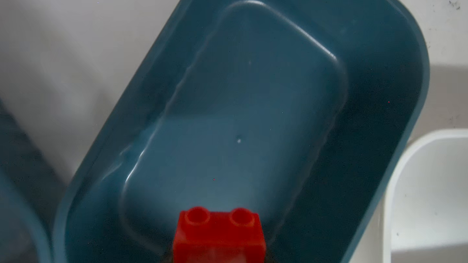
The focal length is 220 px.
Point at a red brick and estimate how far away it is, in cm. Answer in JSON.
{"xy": [219, 262], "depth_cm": 7.4}
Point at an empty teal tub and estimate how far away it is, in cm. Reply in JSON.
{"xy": [412, 79], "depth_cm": 15.1}
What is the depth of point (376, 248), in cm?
15.0
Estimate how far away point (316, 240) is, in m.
0.158
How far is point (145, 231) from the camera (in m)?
0.177
